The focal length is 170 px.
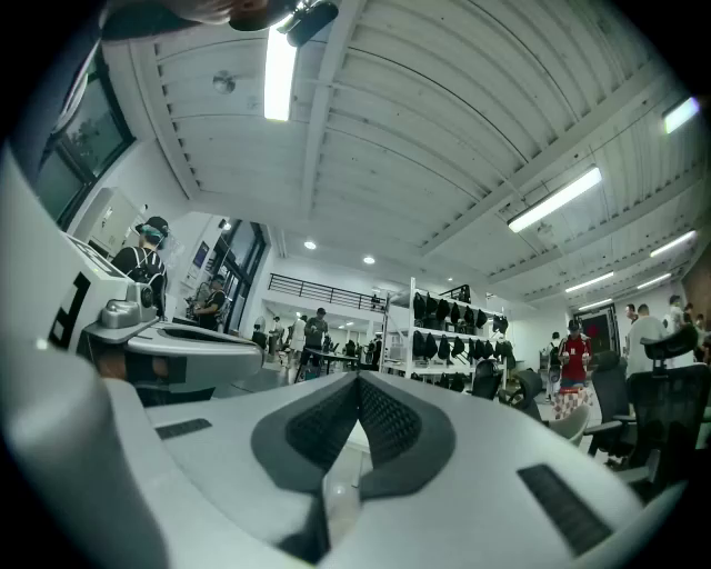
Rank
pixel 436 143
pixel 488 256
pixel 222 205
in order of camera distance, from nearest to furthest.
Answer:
pixel 436 143
pixel 222 205
pixel 488 256

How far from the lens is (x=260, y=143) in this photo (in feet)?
4.506

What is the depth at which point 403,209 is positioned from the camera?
212.2cm

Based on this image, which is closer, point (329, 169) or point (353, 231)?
point (329, 169)

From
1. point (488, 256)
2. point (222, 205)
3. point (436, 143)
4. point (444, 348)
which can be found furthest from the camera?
point (488, 256)

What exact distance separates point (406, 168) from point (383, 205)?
0.601m

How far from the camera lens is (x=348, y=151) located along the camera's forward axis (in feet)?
4.828

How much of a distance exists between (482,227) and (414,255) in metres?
1.183

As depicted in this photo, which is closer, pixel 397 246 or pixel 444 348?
pixel 444 348

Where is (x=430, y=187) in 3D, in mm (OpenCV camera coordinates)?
(866, -1149, 1723)

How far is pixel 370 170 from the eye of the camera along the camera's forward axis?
1.660 m

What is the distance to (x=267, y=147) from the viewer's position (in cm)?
141.9

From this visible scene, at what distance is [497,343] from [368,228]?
8.868ft

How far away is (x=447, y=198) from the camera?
1811mm

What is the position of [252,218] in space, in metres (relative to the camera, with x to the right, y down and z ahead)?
(-1.597, -1.019, 2.236)

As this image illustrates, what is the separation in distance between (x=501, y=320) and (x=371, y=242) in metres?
2.489

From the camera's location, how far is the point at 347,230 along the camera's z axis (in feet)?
8.432

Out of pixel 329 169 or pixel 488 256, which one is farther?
pixel 488 256

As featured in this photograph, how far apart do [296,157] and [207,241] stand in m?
2.660

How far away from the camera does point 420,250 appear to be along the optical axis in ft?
9.304

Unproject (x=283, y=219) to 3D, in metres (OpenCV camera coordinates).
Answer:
(-1.095, -0.979, 2.308)

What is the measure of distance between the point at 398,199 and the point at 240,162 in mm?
2078

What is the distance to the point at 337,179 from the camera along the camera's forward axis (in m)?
1.820
